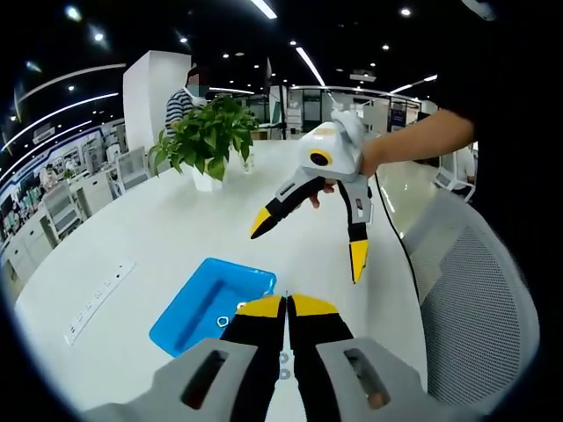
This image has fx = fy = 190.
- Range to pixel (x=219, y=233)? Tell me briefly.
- Pixel (x=219, y=233) appears at a camera distance of 42.6 cm.
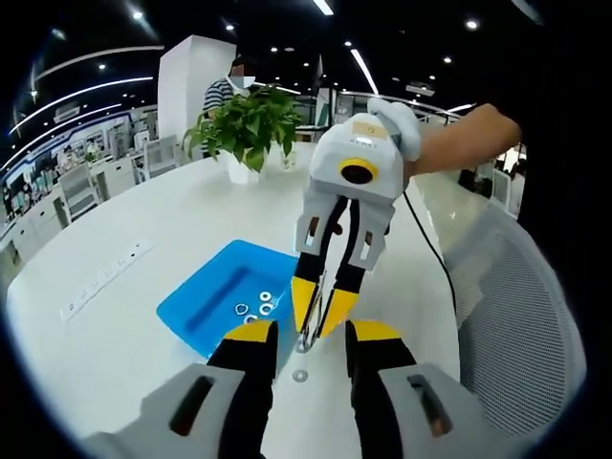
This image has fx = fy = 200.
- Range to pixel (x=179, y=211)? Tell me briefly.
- Pixel (x=179, y=211) appears at a camera distance of 47.5 cm.
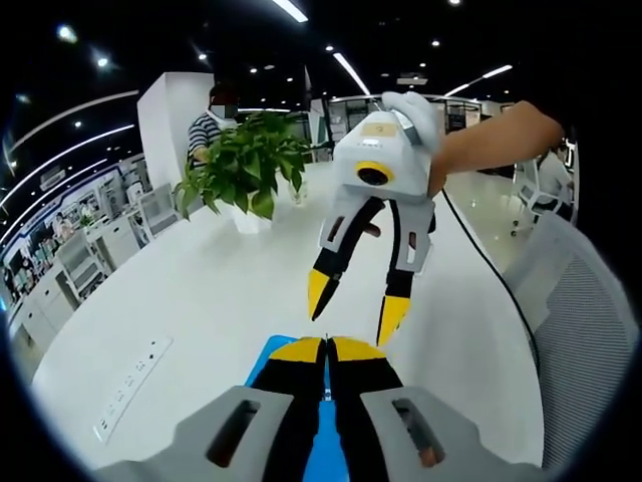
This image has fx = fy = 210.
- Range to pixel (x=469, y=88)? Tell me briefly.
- Pixel (x=469, y=88) appears at a camera distance of 362.9 cm.
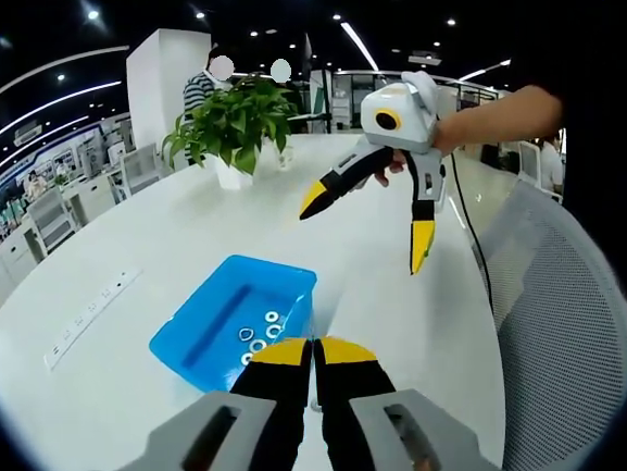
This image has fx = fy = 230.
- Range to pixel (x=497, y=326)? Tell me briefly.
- Pixel (x=497, y=326) appears at a camera distance of 23.5 cm.
